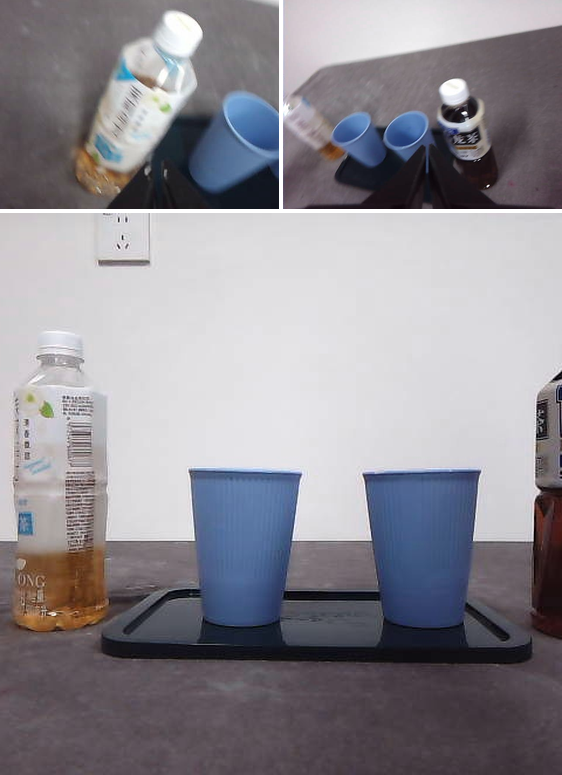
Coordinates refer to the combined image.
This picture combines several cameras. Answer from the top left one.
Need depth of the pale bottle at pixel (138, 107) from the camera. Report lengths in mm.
264 millimetres.

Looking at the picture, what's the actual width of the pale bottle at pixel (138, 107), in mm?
65 millimetres.

